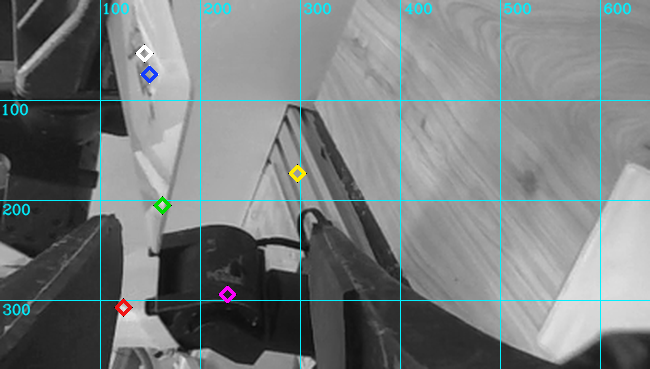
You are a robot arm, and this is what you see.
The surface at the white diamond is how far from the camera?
14.9 centimeters
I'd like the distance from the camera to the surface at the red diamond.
46.9 centimeters
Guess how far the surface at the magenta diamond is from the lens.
46.7 centimeters
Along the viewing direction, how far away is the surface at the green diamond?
14.5 centimeters
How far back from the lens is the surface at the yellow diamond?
72.0 centimeters
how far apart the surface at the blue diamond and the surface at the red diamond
35.7 centimeters
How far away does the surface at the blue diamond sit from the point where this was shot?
14.6 centimeters
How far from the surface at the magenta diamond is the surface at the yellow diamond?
27.0 centimeters
